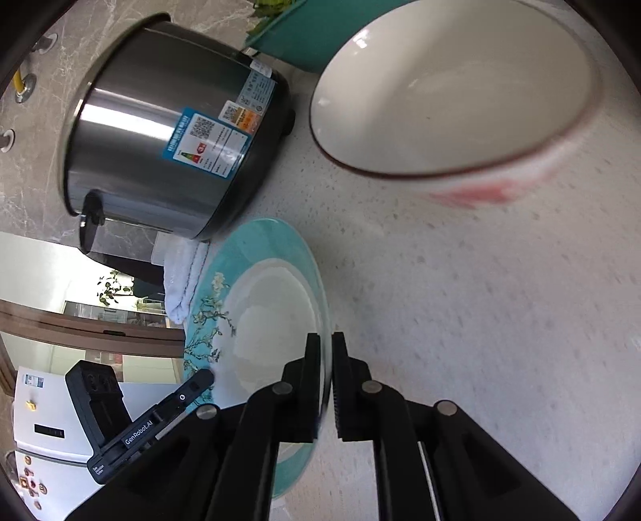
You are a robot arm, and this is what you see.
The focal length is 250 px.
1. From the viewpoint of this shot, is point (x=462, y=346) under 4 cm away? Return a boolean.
False
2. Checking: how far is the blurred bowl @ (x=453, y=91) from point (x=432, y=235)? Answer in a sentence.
Measured in 3D, the distance from the blurred bowl @ (x=453, y=91) to point (x=432, y=235) is 9.0 cm.
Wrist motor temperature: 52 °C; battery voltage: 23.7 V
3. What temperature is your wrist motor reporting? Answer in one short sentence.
The wrist motor is at 52 °C.
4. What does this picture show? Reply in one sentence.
A sideways view of a speckled counter with a white bowl, a teal-rimmed dish with a branch design, and a dark metallic pot with stickers, with a white fridge in the background.
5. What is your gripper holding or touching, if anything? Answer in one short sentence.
The gripper's jaws are open in front of the teal-rimmed dish, and it doesn't look to be holding anything.
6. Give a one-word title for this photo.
Kitchenware
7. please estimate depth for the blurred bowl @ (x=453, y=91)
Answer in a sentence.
Looking through the camera, the blurred bowl @ (x=453, y=91) is about 9.5 cm away.
